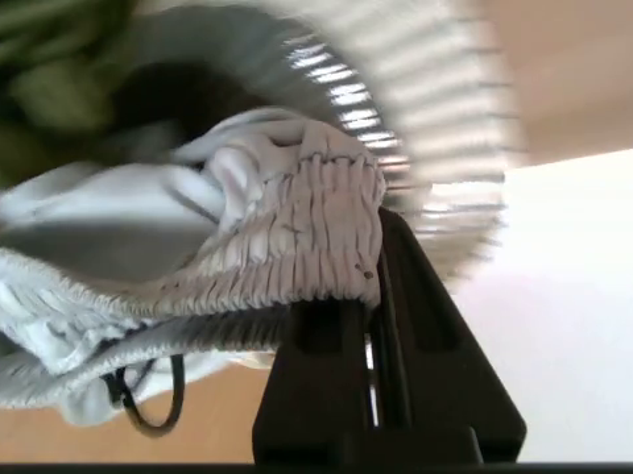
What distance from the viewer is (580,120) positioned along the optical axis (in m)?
0.711

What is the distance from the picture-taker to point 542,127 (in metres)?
0.760

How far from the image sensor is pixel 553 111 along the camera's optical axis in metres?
0.739

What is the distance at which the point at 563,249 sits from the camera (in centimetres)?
67.9

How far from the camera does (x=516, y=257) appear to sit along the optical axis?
717 millimetres

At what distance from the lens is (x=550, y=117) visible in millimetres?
747

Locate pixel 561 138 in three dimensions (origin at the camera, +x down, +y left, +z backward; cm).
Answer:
(-18.0, -44.7, -76.5)

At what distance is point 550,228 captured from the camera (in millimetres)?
698

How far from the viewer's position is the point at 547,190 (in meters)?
0.721

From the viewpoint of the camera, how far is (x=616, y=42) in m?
0.591
